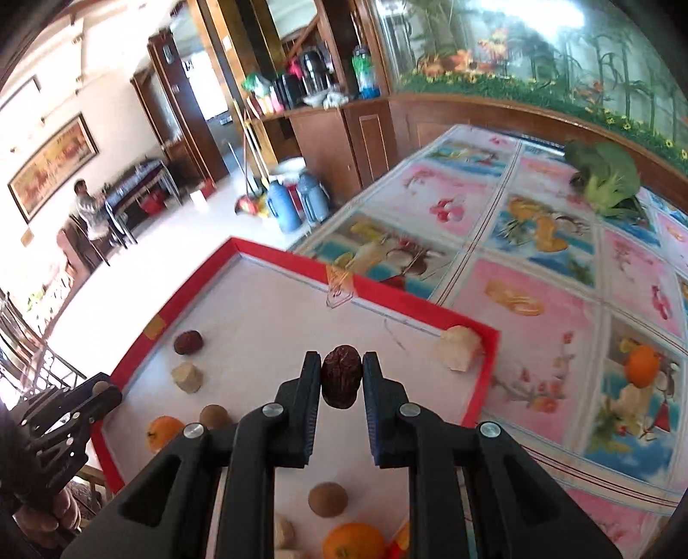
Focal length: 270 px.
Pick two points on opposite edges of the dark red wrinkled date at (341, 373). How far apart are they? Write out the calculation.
Actual size ~ 3.0 cm
Edge pixels: (333, 407), (348, 344)
Apparent size = sqrt((348 - 333)**2 + (407 - 344)**2) = 65 px
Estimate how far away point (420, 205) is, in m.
0.287
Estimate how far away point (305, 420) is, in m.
0.075
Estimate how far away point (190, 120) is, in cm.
240.2
